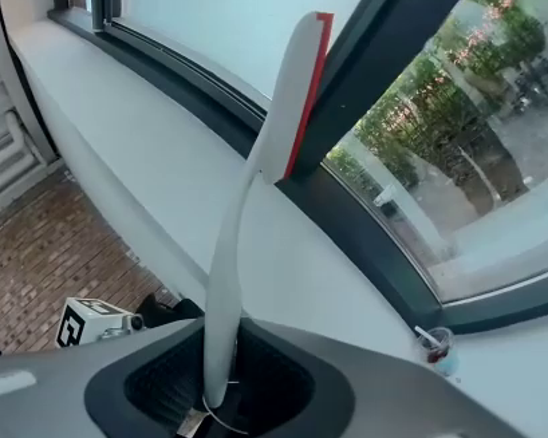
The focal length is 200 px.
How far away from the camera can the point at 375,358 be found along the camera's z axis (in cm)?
6.4

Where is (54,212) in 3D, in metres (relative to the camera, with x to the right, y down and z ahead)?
(-1.635, -0.059, 0.980)

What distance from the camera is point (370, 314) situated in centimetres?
42.7

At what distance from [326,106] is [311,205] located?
0.199m

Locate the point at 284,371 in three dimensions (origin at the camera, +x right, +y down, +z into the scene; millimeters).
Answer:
(6, 57, 66)

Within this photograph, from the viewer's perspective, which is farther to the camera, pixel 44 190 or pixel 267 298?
pixel 44 190

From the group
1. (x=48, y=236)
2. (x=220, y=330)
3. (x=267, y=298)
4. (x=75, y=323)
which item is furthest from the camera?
(x=48, y=236)

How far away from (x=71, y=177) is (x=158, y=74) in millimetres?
1550

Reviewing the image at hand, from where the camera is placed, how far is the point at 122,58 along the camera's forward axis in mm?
417

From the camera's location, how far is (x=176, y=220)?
0.314 m

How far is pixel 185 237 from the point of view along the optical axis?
12.18 inches

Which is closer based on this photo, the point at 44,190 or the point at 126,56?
the point at 126,56

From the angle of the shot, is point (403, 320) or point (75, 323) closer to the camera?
point (75, 323)

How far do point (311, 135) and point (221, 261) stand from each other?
36.3 centimetres

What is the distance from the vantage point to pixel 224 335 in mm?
89

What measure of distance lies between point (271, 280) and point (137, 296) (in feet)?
4.008

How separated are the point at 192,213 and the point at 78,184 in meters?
1.660

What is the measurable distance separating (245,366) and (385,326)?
0.476 meters

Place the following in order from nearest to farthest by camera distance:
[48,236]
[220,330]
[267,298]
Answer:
1. [220,330]
2. [267,298]
3. [48,236]

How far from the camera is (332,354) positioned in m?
0.068

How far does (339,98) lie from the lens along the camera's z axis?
320 millimetres

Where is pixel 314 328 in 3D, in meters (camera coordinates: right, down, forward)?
(0.079, 0.199, 0.348)

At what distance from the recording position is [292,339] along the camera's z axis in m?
0.079
